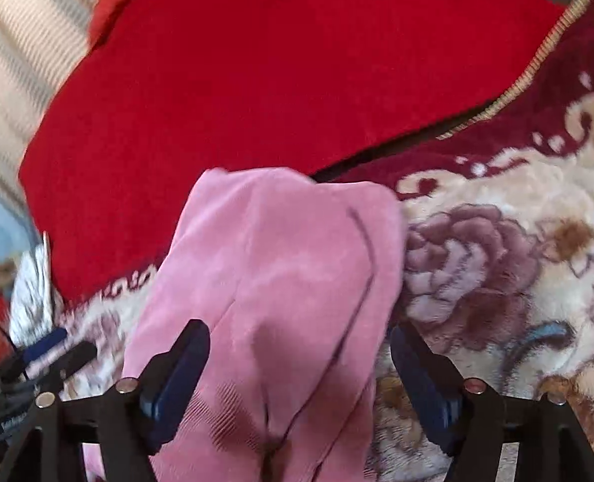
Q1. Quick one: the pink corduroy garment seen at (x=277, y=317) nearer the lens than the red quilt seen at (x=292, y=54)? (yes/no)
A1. Yes

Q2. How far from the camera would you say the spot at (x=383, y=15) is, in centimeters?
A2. Roughly 30.3cm.

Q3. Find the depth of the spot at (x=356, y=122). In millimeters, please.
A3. Approximately 348mm.

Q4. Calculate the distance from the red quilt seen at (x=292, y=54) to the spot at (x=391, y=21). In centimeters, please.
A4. ~14.1cm

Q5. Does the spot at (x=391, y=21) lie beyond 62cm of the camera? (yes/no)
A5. No

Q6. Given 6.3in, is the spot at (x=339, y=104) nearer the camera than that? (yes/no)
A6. No

